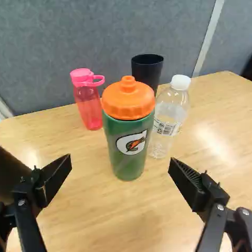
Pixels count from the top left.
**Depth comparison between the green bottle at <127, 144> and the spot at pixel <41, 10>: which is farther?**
spot at pixel <41, 10>

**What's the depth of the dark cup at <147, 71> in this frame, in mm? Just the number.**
329

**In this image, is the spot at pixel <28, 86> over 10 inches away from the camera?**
yes

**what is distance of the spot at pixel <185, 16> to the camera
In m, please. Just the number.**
0.466

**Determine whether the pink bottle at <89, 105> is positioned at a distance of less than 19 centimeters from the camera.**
no

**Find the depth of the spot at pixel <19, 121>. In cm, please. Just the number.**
42.2

